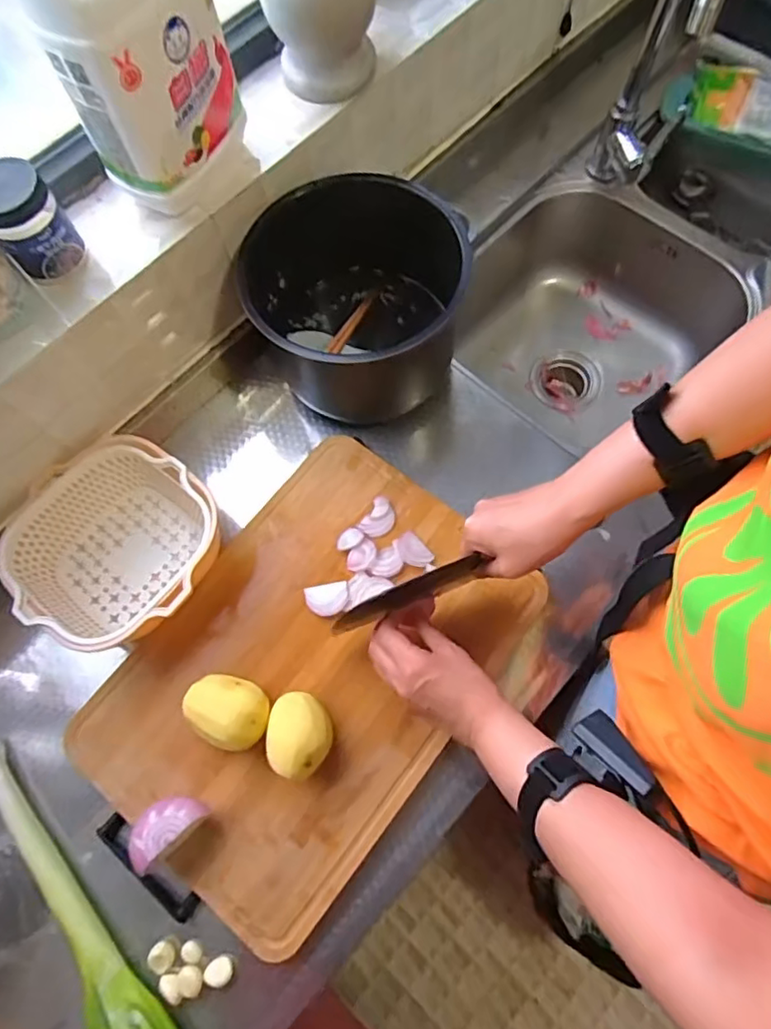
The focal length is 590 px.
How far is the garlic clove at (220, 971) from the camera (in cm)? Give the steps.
Edges: (220, 955), (220, 988)
Real span ≈ 3.1 cm
Span in pixels = 988 - 955 = 33 px
Depth = focal length · real span / span in pixels = 590 · 3.1 / 33 = 55.4 cm
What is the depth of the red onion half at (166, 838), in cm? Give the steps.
Edges: (135, 870), (204, 804)
Real span ≈ 8.8 cm
Span in pixels = √((204 - 135)² + (870 - 804)²) = 95 px
Depth = focal length · real span / span in pixels = 590 · 8.8 / 95 = 54.7 cm
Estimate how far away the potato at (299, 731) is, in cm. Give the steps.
Edges: (298, 691), (298, 781)
Real span ≈ 8.6 cm
Span in pixels = 781 - 691 = 90 px
Depth = focal length · real span / span in pixels = 590 · 8.6 / 90 = 56.4 cm
